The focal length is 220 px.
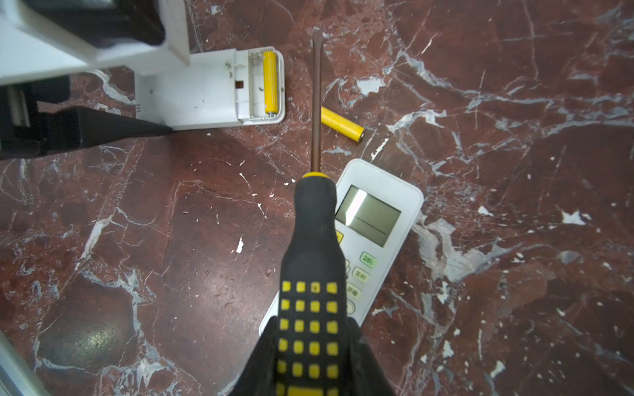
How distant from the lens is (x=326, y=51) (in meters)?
0.191

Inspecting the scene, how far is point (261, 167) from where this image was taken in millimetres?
183

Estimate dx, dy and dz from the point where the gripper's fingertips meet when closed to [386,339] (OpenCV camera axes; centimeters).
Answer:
(5.3, 3.6, 5.3)

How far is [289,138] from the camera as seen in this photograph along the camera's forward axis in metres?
0.183

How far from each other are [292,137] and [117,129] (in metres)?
0.116

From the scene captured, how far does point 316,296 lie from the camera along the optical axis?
6.9 cm

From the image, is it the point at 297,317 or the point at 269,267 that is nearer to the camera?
the point at 297,317

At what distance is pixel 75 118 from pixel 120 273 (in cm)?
12.6

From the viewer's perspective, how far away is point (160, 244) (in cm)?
18.8

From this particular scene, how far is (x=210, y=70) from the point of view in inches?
6.96

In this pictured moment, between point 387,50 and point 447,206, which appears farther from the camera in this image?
point 387,50

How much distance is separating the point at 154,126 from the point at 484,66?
0.829 feet

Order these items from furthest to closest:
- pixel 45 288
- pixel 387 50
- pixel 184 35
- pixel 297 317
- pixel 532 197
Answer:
pixel 45 288 → pixel 387 50 → pixel 532 197 → pixel 184 35 → pixel 297 317

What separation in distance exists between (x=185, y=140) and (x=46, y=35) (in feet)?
0.422

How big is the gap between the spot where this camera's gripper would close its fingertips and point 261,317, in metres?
0.083

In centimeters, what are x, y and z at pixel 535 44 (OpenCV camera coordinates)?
(16.4, -10.6, 16.2)

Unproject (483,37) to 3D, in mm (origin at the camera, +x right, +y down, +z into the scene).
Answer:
(133, -116, 169)

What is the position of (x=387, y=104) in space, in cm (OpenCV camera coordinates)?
(6.1, -6.9, 17.4)

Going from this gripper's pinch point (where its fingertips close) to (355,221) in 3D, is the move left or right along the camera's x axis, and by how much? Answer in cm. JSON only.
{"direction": "right", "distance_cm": 3.2}

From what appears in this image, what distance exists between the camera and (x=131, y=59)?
0.091 metres

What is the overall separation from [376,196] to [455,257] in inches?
2.56

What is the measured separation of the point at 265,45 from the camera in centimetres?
20.3

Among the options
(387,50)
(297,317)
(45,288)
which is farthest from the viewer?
(45,288)

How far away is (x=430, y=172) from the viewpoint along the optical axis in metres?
0.161

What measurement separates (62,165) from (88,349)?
0.542 ft

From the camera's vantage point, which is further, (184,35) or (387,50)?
(387,50)

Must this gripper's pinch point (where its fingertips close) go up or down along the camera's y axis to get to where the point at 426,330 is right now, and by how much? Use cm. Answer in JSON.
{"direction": "down", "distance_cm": 2.9}
